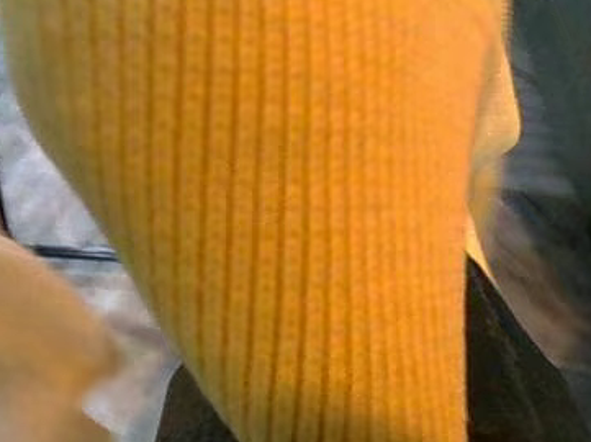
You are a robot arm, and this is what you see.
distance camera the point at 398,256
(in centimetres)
The distance between the lens and the point at 398,256 is 5.8 cm.
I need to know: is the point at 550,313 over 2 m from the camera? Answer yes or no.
No.
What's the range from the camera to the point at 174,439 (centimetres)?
In this image, the depth of the point at 174,439 is roughly 6.5 cm.
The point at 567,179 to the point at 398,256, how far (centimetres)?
The direct distance between the point at 567,179 and the point at 398,256 works out to 104.2 cm.
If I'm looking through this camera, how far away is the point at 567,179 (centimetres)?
The camera is separated from the point at 567,179 by 101.4 cm.
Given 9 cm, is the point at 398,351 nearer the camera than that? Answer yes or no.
Yes.
